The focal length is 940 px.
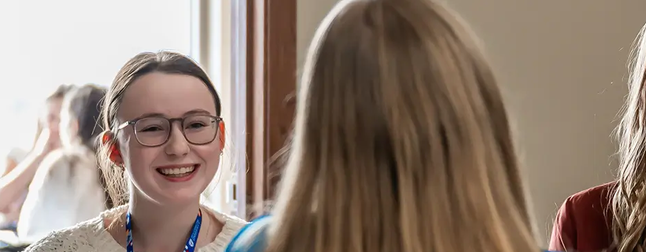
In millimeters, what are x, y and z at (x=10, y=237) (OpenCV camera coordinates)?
(-1649, 588, 4957)

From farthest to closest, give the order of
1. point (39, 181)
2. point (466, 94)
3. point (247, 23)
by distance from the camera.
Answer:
point (39, 181) > point (247, 23) > point (466, 94)

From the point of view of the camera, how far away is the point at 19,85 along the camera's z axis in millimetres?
5964

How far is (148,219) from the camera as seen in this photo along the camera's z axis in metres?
1.87

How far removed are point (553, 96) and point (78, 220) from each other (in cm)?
231

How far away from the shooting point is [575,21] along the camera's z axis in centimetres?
343

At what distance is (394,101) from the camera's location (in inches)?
38.4

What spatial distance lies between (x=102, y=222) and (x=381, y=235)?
113 cm

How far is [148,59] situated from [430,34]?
1031mm

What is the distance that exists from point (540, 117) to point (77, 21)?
3.72 metres

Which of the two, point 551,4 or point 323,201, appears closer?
point 323,201

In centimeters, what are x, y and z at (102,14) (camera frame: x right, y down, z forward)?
(-147, -75, 627)

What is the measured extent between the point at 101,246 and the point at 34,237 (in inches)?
113

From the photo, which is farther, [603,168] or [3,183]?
[3,183]

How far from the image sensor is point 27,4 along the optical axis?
5997mm

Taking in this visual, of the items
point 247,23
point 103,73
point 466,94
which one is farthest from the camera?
point 103,73

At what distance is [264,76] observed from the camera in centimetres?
298

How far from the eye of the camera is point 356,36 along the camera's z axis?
1.00 meters

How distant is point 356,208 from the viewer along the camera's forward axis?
0.99 metres

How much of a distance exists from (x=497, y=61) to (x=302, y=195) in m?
2.42

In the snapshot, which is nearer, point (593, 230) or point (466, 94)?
point (466, 94)

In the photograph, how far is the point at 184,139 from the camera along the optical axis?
5.96 ft

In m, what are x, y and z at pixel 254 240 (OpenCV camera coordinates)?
(-0.08, 0.13, 1.09)
